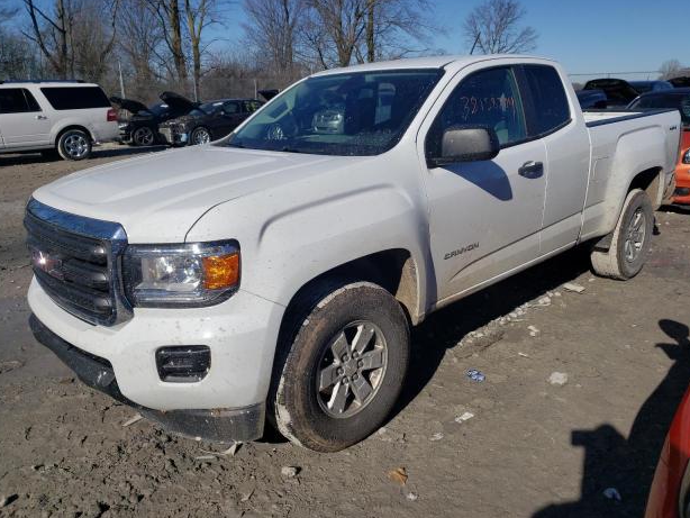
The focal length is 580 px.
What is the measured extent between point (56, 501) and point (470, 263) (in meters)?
2.47

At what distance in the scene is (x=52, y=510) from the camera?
256 centimetres

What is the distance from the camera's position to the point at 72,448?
9.79ft

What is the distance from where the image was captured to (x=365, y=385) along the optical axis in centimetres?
294

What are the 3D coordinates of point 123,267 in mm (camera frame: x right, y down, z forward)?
(-903, 37, 2363)

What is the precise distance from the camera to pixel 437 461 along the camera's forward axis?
2.89m

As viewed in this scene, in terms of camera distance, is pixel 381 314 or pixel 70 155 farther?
pixel 70 155

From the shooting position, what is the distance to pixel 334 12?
26.3 metres

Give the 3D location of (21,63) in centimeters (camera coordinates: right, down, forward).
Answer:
(-1444, -874, 2599)

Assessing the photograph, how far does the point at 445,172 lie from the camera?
3.21 meters

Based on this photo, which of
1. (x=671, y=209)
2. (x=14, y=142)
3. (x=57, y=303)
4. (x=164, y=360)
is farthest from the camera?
(x=14, y=142)

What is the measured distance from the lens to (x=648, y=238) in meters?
5.50

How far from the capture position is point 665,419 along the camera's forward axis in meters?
3.19

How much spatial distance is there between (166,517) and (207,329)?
0.90m

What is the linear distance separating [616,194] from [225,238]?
3673 millimetres

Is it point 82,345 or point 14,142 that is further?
point 14,142

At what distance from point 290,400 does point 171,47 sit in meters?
31.4

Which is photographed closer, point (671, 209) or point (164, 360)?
point (164, 360)

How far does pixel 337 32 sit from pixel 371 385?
1015 inches

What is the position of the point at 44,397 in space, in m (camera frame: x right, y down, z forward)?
(-1.79, 0.82, 3.46)

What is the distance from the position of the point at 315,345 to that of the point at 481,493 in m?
1.03

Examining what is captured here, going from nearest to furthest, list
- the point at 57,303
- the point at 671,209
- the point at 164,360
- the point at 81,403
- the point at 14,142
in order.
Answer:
the point at 164,360 < the point at 57,303 < the point at 81,403 < the point at 671,209 < the point at 14,142

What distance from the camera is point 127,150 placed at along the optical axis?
18532mm
